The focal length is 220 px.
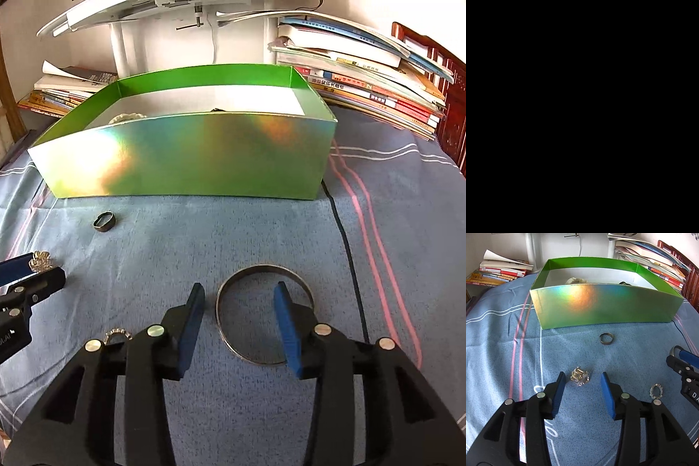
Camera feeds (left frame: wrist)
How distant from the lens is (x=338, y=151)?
21.2 centimetres

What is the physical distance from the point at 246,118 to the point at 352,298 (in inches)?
5.07

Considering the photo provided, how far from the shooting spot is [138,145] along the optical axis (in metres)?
0.138

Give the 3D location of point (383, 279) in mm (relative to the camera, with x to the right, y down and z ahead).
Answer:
(105, 32, 126)

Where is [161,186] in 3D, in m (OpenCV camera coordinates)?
(-0.059, -0.037, 0.172)

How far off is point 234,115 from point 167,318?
4.49 inches

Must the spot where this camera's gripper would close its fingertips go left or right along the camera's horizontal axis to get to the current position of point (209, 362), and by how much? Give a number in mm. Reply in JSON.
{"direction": "left", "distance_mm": 18}

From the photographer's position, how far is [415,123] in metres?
0.249

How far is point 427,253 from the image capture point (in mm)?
133

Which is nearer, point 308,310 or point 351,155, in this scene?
point 308,310

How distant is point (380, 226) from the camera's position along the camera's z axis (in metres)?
0.151

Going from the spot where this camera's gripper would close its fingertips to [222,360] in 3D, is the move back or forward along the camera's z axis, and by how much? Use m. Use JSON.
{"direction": "back", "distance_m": 0.025}

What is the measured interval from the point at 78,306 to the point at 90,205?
0.102m

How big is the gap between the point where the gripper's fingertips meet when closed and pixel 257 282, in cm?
1.2

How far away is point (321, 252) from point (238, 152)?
0.088 m

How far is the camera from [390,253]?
0.137 meters

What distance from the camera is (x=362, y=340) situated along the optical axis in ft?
0.339

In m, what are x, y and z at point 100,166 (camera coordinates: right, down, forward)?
(-0.110, -0.055, 0.153)

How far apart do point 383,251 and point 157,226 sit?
17.3cm

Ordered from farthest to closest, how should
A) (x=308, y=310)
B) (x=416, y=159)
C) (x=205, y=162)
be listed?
(x=416, y=159)
(x=205, y=162)
(x=308, y=310)

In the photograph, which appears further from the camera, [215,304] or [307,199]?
[307,199]

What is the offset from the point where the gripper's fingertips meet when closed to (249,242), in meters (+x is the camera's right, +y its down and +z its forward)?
(0.006, -0.030, 0.021)

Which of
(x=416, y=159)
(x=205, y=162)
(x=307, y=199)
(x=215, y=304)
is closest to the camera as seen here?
(x=215, y=304)

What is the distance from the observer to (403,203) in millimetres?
166

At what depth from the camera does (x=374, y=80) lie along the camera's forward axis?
0.218 meters

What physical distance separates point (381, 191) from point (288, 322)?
0.543ft

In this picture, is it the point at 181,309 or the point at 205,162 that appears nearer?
the point at 181,309
